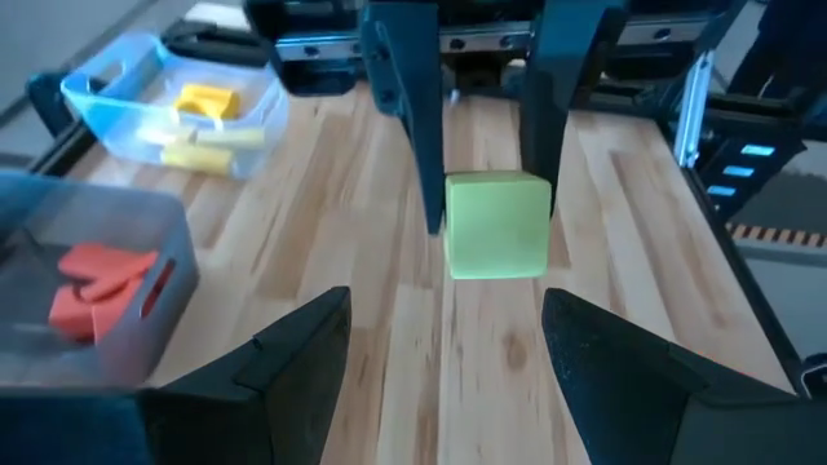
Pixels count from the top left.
Please state the horizontal and vertical adjustment that aligns the gripper's axis with the light green block. (in cm) A rough figure will do. Digits only. Count right and down as positive. (1, -3)
So how far away from us is the light green block in this picture in cm? A rough figure will do. Digits only. 10
